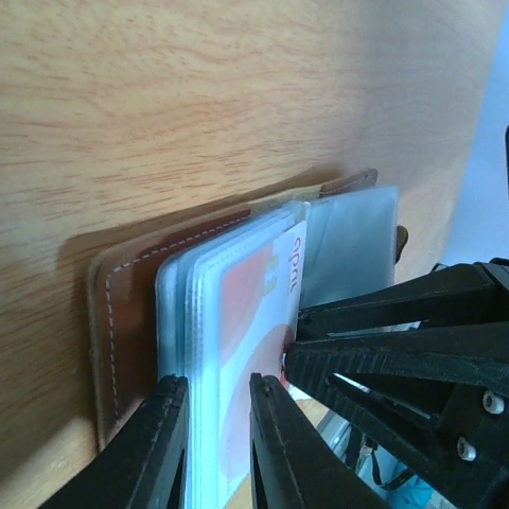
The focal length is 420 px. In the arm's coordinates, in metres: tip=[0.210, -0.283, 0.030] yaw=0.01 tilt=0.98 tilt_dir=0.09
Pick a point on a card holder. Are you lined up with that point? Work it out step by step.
Card holder: at (122, 273)
Spot straight below the gripper: (191, 384)
Offset right in the picture ≈ -0.008 m
Offset up in the picture ≈ 0.030 m
Picture right, in the arm's axes = (cos(yaw), sin(yaw)) = (cos(0.01), sin(0.01)) = (1.000, 0.010)
Picture up, in the arm's axes = (-sin(yaw), cos(yaw)) = (-0.010, 1.000)
Move = offset right · picture right + offset up · picture up = -0.008 · (1.000, 0.010) + 0.030 · (-0.010, 1.000) = (-0.008, 0.030) m
Target = tip + move = (0.210, -0.283) + (-0.008, 0.030) = (0.202, -0.253) m
Length of the move = √((-0.008)² + 0.030²) = 0.031 m
Lined up (within 0.02 m)? 0.031 ≥ 0.02, so no
